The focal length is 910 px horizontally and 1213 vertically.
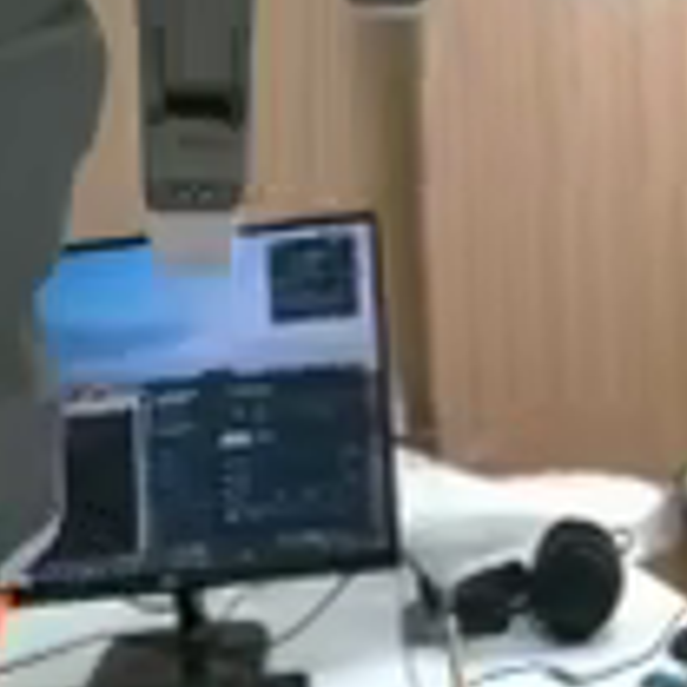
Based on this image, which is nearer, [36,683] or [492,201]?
[36,683]

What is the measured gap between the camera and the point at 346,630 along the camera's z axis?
1169 millimetres

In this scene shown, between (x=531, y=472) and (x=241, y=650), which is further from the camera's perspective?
(x=531, y=472)

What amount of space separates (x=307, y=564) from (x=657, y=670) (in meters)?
0.396

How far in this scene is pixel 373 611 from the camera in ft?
4.043

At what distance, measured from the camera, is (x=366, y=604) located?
1.259 metres

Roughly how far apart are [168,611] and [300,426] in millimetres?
343

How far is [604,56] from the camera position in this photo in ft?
8.867

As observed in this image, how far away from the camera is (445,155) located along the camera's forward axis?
8.602 ft

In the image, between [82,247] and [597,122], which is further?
[597,122]

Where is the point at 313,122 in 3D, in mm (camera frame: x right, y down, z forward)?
(-92, -521, 2807)

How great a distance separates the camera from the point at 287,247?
110.5 centimetres

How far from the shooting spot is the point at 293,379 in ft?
3.581

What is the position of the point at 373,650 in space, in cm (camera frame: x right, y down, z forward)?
(3.6, 27.9, 110.9)

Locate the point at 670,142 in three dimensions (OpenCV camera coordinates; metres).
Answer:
(1.001, -0.466, 2.744)

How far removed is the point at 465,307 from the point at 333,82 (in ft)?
2.242

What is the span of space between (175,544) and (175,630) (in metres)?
0.132

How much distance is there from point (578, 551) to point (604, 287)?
1.749 metres

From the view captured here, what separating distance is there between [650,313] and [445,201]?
690 millimetres

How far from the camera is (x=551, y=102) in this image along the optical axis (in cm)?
267.6

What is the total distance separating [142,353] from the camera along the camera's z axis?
1.103 metres
